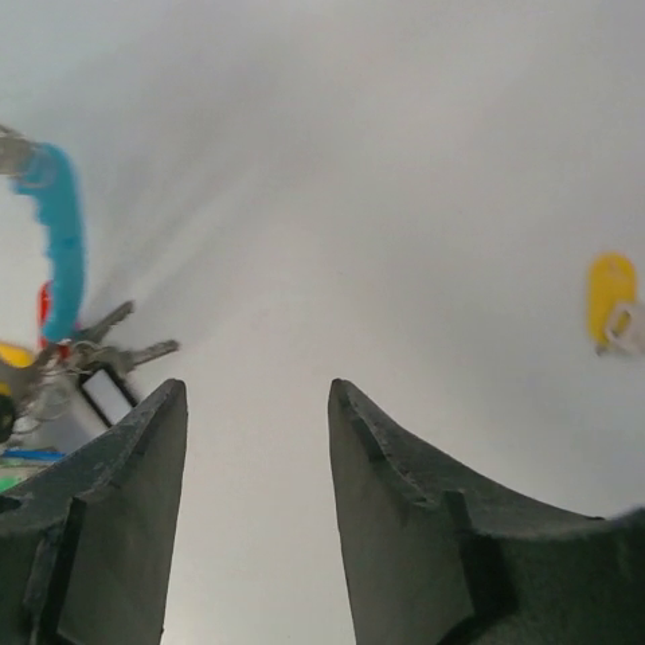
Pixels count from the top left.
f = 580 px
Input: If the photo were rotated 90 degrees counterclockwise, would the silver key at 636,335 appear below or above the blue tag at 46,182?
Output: Above
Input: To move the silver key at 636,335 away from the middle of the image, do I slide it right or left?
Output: Right
